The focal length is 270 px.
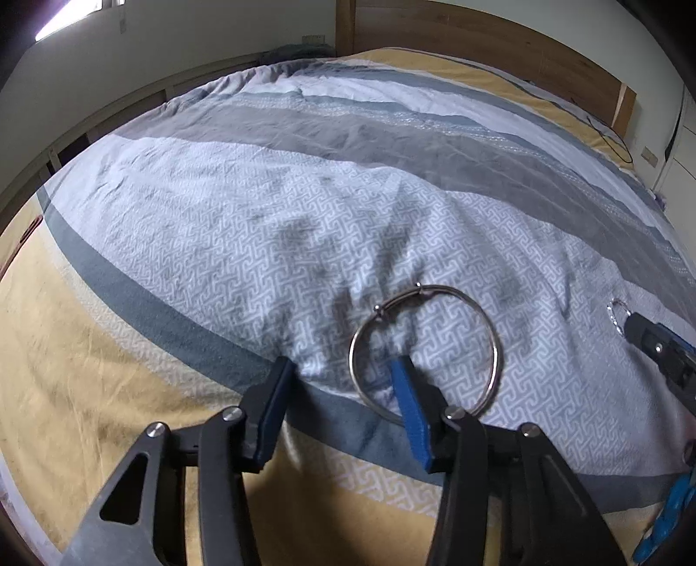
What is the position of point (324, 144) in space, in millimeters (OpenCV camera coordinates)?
(-20, -146, 233)

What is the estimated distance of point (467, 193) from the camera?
0.599 ft

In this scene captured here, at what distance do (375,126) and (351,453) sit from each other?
323mm

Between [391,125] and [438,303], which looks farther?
[391,125]

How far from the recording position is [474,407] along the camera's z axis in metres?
0.094

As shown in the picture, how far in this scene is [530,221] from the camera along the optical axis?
0.167 m

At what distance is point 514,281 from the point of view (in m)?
0.130

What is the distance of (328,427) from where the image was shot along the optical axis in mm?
90

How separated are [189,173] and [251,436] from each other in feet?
0.763

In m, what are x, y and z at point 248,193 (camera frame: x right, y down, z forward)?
(-0.069, -0.072, 0.174)

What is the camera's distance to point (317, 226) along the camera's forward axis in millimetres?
150

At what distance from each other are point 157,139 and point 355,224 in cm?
35.9

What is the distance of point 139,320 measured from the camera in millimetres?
110

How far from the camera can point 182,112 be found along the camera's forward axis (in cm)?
37.1

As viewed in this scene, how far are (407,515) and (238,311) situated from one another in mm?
111

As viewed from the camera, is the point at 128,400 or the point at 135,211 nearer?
the point at 128,400

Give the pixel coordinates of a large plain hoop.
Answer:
(496, 348)

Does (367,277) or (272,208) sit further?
(272,208)
